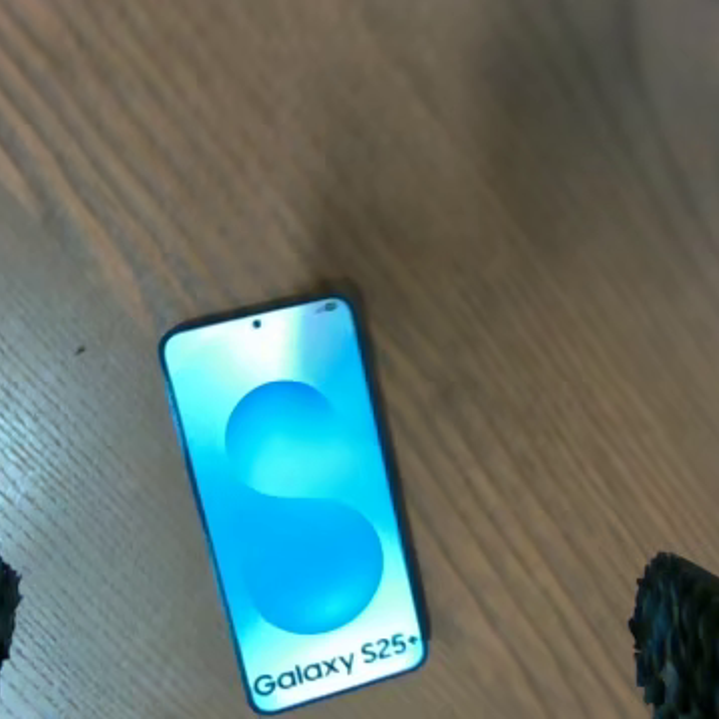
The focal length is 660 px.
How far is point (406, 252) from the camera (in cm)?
26.2
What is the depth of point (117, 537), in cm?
24.9
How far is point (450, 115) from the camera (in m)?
0.261
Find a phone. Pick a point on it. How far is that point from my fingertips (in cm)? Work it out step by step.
Where the fingertips would meet: at (323, 589), depth ≈ 9.5 cm
Phone: at (274, 396), depth ≈ 24.8 cm
Ahead = object depth − fingertip depth = 24.8 − 9.5 = 15.3 cm
Right of the fingertips ≈ -2.0 cm
Down from the fingertips ≈ -1.9 cm
Total distance = √(ahead² + right² + down²) = √(15.3² + (-2.0)² + (-1.9)²) = 15.5 cm
